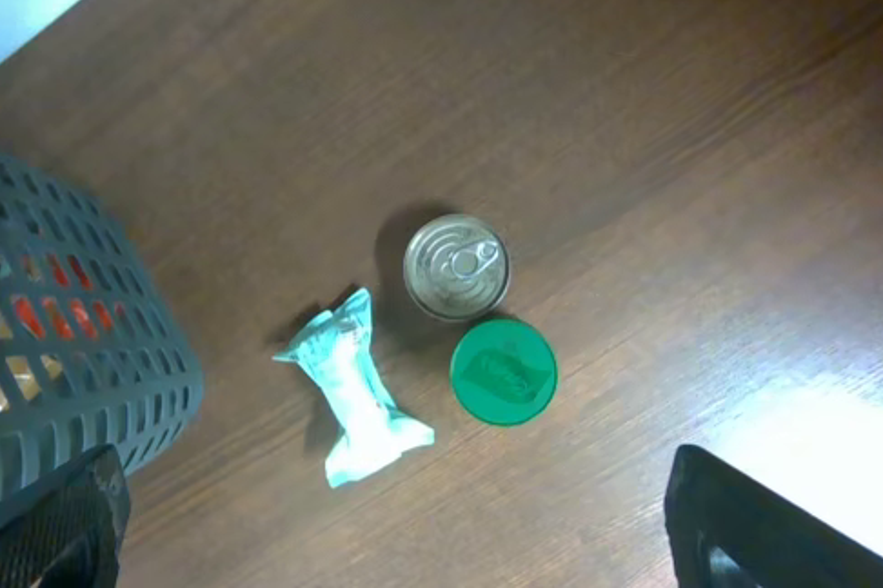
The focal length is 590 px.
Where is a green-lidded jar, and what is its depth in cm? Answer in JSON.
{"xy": [504, 371], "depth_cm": 36.1}
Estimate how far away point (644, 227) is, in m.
0.435
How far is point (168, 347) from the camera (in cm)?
43.2
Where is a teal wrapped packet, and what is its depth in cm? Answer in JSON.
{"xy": [355, 389], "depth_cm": 41.6}
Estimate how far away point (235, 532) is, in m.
0.462
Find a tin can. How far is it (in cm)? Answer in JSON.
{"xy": [455, 267], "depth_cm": 42.2}
